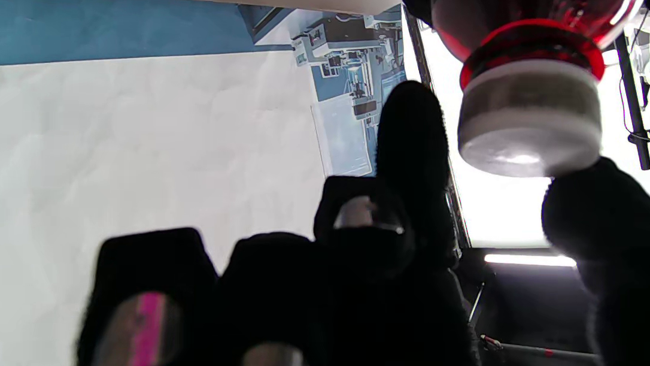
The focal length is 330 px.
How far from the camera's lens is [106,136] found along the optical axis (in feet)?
1.54

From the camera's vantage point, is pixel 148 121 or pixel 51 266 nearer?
pixel 51 266

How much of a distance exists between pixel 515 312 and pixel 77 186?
3406 mm

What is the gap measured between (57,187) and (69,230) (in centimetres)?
6.1

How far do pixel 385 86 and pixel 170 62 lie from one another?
745 mm

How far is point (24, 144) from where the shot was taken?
0.40 m

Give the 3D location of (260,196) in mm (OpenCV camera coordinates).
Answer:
(-135, 27, 687)

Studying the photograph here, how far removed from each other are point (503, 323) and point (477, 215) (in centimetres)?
95.3

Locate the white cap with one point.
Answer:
(529, 115)

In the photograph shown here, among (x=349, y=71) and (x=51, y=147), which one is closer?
(x=51, y=147)

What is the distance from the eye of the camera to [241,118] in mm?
652

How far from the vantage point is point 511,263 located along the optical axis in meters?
2.83

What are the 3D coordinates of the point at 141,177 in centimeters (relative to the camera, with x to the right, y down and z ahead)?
(-28.8, -1.0, 50.4)

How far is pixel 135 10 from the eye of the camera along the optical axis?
0.49m

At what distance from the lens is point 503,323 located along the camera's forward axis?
9.592 feet

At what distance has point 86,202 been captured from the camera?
44.8cm

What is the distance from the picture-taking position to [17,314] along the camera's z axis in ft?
1.28

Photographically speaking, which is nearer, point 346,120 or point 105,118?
point 105,118
